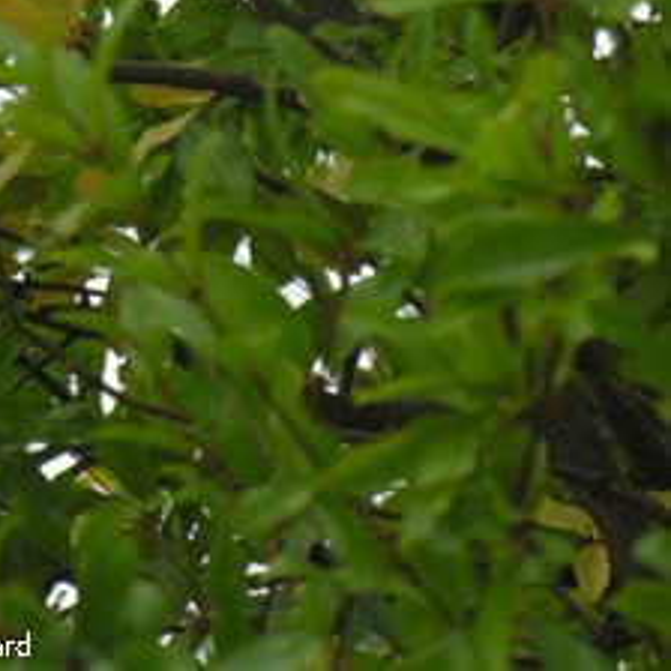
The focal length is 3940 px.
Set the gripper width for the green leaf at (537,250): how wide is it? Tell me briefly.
roughly 1.8 cm

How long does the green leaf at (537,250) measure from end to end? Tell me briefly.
close to 5.9 cm

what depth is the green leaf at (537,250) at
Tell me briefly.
Maybe 109.4 cm.

